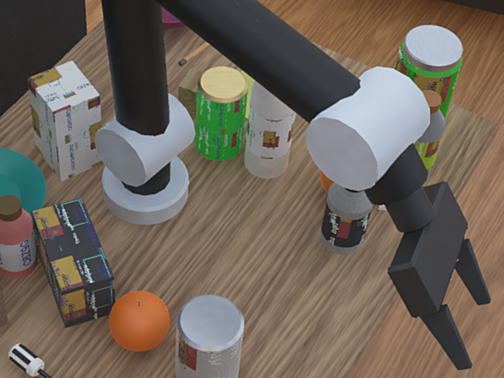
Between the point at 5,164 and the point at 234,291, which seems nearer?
the point at 234,291

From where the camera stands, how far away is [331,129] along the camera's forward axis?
1.025 m

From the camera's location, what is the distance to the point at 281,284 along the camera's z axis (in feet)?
4.444

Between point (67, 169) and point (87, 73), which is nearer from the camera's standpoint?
point (67, 169)

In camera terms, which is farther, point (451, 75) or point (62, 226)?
point (451, 75)

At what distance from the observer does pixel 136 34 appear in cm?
118.8

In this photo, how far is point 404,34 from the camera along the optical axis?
2974mm

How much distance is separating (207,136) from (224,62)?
200 mm

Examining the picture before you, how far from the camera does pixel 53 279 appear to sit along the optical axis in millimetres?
1269

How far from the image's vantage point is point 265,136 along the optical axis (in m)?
1.400

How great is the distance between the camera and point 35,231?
4.309 feet

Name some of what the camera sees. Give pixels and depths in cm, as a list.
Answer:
- bottle (345,220): 133.7 cm
- screwdriver (27,361): 123.5 cm

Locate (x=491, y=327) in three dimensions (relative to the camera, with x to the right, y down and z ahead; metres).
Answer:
(0.527, 0.304, 2.382)

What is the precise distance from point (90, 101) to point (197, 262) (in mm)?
242

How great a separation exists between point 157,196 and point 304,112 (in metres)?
0.378

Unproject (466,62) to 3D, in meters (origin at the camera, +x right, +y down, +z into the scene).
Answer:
(0.578, -0.340, 2.919)

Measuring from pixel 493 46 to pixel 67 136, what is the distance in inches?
72.94

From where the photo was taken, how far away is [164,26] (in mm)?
1597
